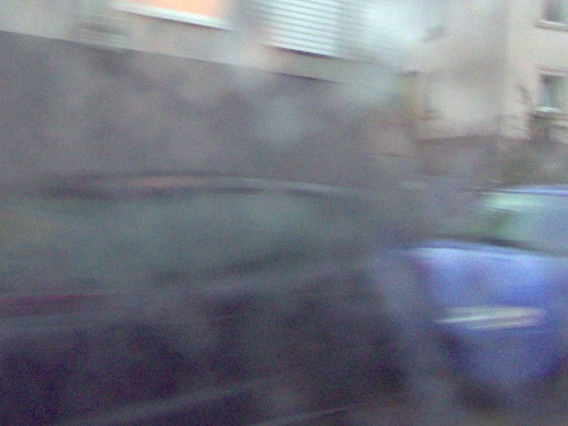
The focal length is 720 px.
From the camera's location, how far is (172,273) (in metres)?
3.35

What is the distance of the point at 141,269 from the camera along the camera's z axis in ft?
10.8

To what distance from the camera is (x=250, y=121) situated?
8485 millimetres

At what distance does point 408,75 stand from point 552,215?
62.4ft

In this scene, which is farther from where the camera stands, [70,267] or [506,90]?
[506,90]

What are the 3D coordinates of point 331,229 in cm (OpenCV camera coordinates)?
(24, 8, 388)

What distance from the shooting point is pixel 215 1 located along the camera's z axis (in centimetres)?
797

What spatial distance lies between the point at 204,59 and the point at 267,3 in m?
1.15

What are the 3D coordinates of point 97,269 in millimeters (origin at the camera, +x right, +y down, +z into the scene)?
(-799, 235, 3003)

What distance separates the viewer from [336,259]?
385 centimetres

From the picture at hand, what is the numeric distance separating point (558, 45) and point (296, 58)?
54.7 ft

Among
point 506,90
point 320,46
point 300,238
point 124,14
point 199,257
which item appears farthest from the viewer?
point 506,90

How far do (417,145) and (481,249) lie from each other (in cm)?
562

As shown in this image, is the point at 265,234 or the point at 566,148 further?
the point at 566,148

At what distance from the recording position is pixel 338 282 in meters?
3.79

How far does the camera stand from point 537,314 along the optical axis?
16.0 ft

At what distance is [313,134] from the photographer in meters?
8.97

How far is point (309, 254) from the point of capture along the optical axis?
3.72 metres

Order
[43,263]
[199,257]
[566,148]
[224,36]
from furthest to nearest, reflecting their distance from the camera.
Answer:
[566,148] → [224,36] → [199,257] → [43,263]

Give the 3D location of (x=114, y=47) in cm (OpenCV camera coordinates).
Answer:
(-177, -166, 727)

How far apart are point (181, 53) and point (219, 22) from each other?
1.99 ft

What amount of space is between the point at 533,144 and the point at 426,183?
13767 millimetres

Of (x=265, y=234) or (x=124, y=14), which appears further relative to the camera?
(x=124, y=14)
